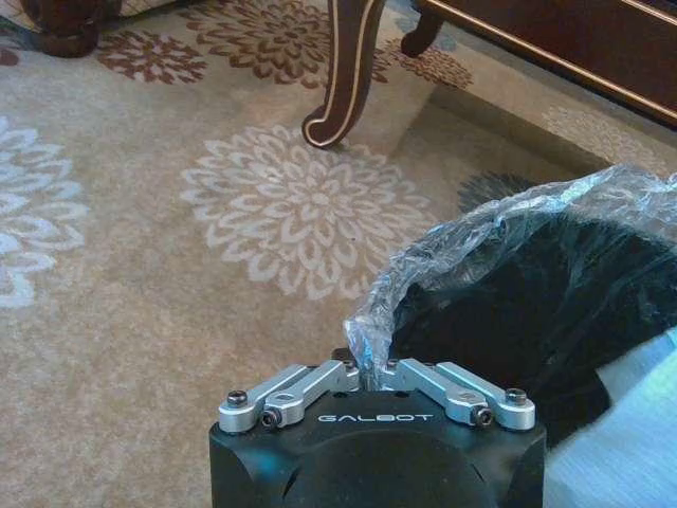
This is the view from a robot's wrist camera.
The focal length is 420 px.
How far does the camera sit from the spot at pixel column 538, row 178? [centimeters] 103.3 centimeters
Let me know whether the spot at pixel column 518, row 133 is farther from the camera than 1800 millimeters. No
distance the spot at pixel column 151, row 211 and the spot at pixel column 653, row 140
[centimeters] 169.2 centimeters
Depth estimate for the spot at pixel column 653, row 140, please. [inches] 58.5 inches
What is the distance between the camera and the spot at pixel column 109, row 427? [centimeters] 41.2 centimeters
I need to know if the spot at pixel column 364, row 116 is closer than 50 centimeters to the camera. No
